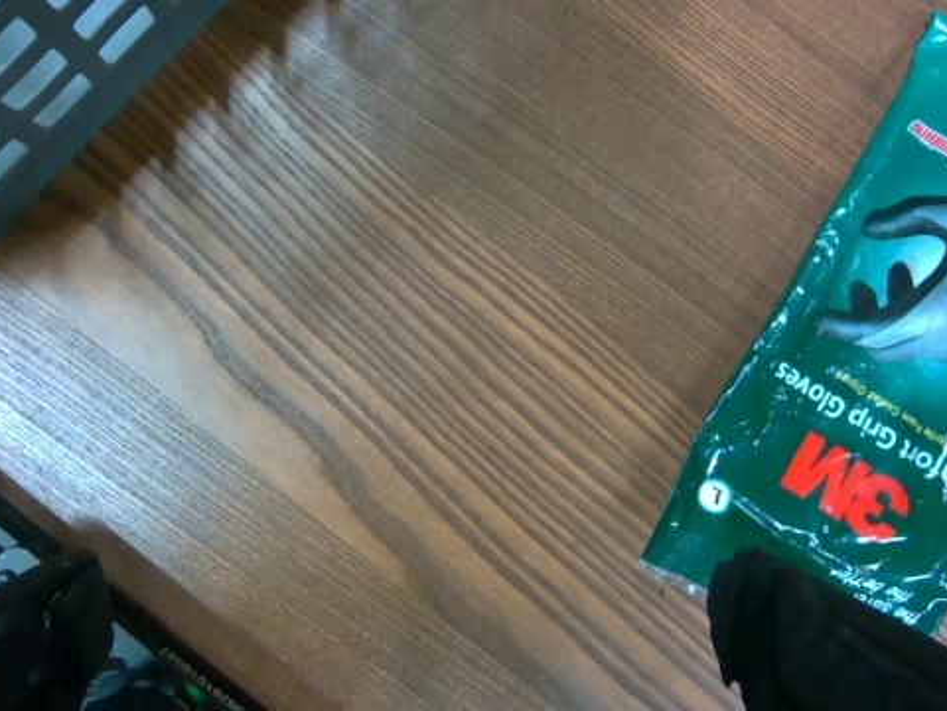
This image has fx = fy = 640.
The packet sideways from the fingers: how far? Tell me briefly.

Measured left/right from the fingertips, the packet sits 20 cm right.

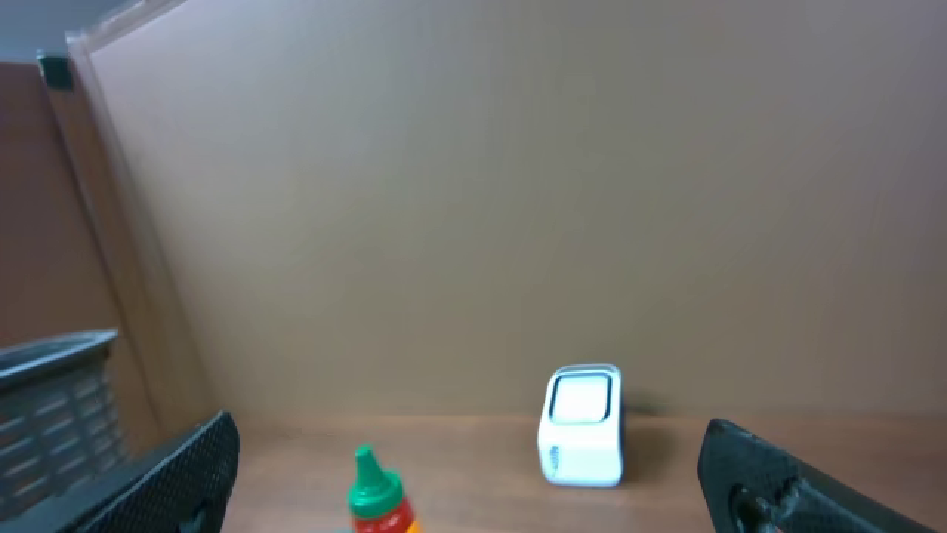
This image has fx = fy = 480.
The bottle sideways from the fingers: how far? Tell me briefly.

Measured left/right from the fingertips, the bottle sits 6 cm left.

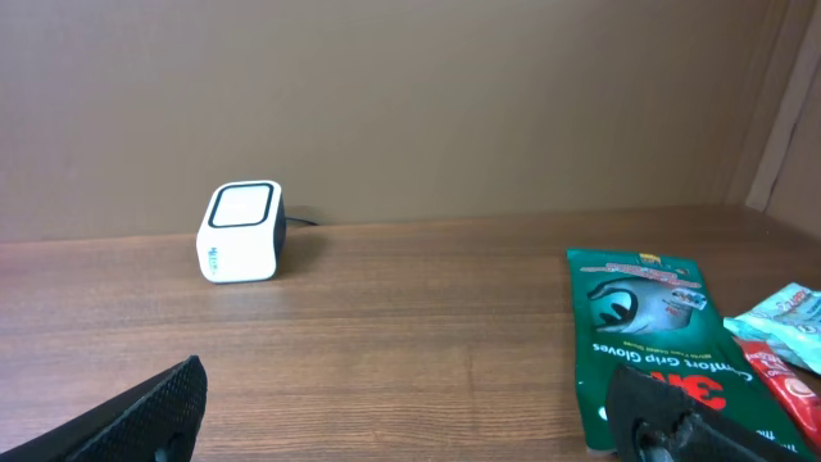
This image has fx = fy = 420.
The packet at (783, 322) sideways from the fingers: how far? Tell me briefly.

Measured left/right from the fingertips, the packet at (783, 322) sits 31 cm right.

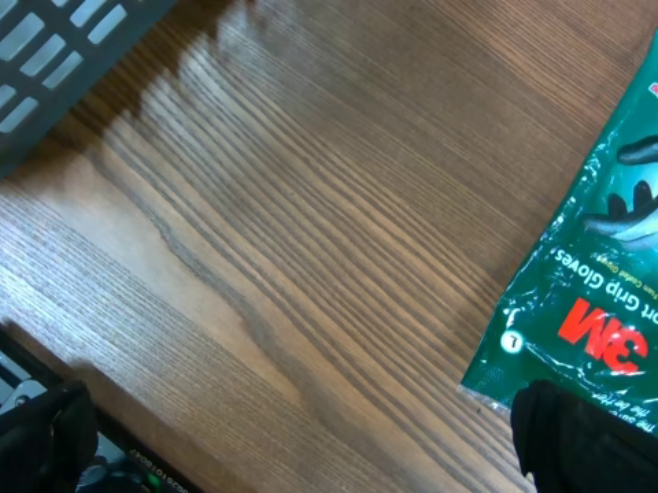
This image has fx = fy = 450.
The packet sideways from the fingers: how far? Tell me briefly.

Measured left/right from the fingertips, the packet sits 20 cm right.

